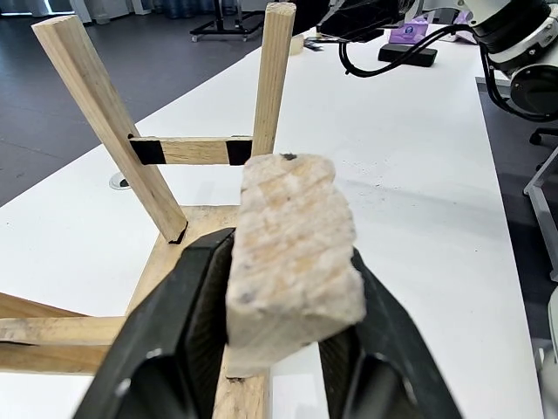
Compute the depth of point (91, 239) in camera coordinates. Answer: The camera is 0.35 m from point (91, 239).
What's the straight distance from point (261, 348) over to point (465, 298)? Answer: approx 0.30 m
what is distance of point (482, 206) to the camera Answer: 0.37 m from the camera.
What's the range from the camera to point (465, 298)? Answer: Approximately 0.28 m.
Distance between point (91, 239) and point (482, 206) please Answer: About 0.54 m apart.
